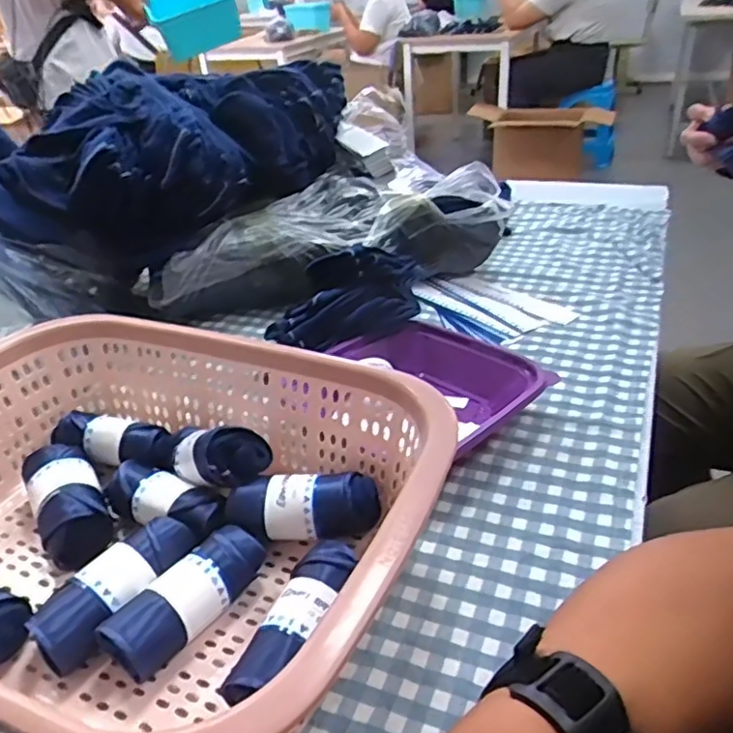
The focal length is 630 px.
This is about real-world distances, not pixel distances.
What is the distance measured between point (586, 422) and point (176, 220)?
45.5 centimetres

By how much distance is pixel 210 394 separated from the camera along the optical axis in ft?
1.629

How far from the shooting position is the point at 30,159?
60.2 centimetres

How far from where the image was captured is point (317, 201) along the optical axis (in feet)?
2.559

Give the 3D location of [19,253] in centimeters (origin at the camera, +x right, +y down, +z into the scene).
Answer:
(-33.0, -10.7, 60.3)

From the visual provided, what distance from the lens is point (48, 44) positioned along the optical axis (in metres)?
1.890

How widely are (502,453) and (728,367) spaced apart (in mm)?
755

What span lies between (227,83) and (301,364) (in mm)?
463

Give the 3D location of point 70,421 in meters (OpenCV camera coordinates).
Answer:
(-0.238, 0.044, 0.509)

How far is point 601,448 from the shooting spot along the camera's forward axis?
0.507 m

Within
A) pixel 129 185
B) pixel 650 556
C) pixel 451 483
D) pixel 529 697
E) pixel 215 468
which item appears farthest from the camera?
pixel 129 185

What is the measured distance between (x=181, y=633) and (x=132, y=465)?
15.1 cm

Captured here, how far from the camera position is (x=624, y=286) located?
2.455 ft

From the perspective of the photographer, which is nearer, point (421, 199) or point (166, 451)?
point (166, 451)

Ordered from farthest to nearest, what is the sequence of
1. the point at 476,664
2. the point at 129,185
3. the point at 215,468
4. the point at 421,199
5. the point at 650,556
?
the point at 421,199
the point at 129,185
the point at 215,468
the point at 476,664
the point at 650,556

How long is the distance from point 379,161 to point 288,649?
68.8 centimetres

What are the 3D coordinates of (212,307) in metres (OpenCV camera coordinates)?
(-0.184, -0.070, 0.758)

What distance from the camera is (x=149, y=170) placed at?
2.058 feet

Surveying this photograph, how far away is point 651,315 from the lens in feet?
2.213

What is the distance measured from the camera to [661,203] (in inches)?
39.33

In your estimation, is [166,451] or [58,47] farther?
[58,47]

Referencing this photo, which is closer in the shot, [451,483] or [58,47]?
[451,483]

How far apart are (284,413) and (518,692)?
266mm
